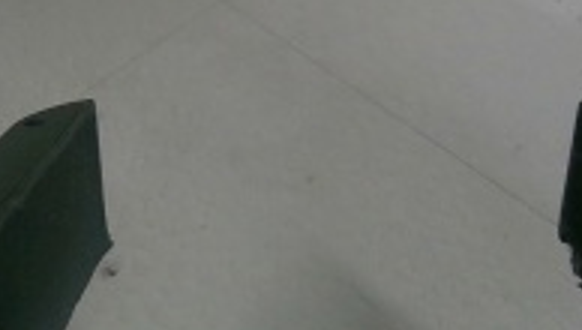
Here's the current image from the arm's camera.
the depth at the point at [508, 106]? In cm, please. 18.1 centimetres
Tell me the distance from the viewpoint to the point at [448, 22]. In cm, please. 19.7 centimetres
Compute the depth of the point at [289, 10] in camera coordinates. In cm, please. 19.4 centimetres
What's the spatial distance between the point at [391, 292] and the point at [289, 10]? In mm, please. 91 millimetres
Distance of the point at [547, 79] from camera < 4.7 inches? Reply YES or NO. NO
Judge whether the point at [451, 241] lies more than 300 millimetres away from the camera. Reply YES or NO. NO
